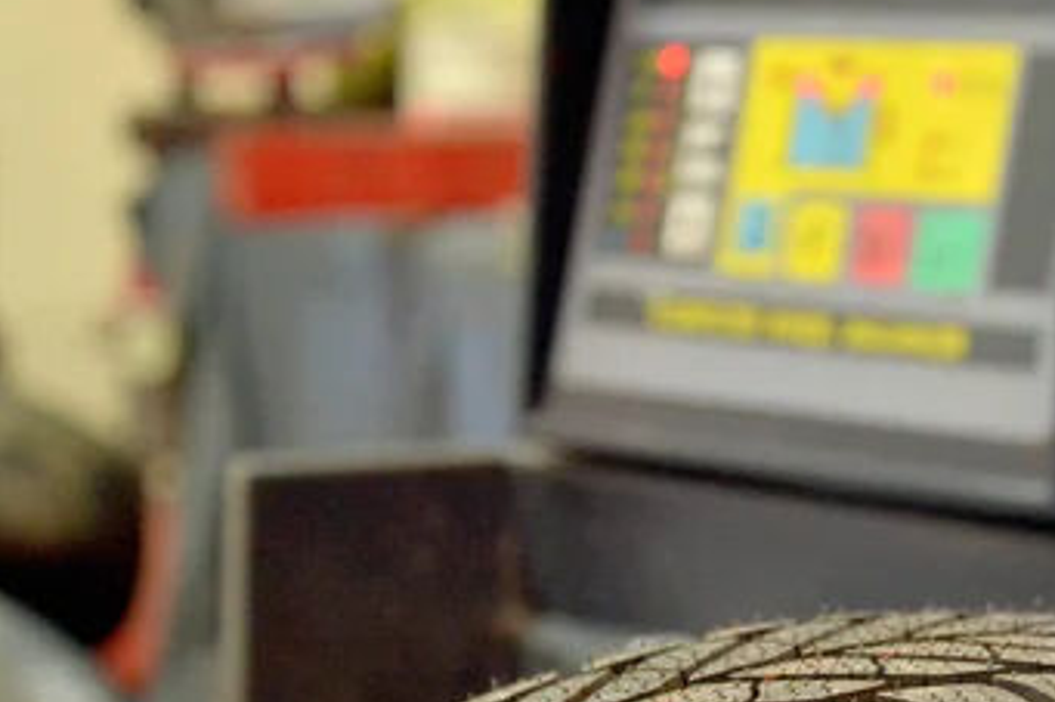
Input: In this image, which is closer: the machine pedestal or the red machine part near (369, 168)?
Output: The machine pedestal
Input: From the camera, how far is the yellow button panel near (861, 149)?
Output: 6.0 ft
Input: The machine control panel near (849, 109) is how far from the camera?
Output: 6.0 ft
